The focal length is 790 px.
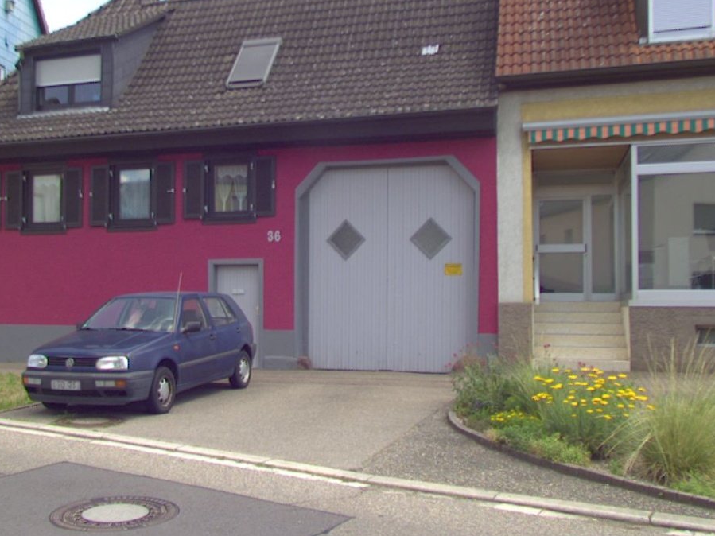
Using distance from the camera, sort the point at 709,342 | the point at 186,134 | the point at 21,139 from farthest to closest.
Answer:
1. the point at 21,139
2. the point at 186,134
3. the point at 709,342

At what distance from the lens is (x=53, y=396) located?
8.60 meters

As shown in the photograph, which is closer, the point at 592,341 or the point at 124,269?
the point at 592,341

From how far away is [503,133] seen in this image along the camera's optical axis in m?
13.9

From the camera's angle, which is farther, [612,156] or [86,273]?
[86,273]

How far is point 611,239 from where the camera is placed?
684 inches

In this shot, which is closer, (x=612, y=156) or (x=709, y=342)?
(x=709, y=342)

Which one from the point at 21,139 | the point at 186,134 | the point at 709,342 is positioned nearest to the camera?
the point at 709,342

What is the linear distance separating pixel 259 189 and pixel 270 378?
3.54 meters

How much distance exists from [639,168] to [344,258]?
576 centimetres

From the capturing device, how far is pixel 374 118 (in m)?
13.6

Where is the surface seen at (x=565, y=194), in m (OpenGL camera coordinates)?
(3.89, 1.35, -15.77)

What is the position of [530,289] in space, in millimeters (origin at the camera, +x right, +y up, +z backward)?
(2826, -358, -13661)

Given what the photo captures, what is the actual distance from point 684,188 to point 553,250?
3.45 m

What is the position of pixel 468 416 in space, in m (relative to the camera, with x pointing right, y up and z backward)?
(1.20, -1.58, -8.90)

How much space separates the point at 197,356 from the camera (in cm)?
998

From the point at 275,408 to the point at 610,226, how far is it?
10.2m

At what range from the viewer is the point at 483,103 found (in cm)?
1341

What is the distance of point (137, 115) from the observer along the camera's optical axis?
15.3 metres

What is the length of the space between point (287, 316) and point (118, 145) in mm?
4563

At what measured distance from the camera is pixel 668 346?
13.1 metres

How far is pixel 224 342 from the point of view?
10.7 meters

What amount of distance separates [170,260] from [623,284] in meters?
8.49
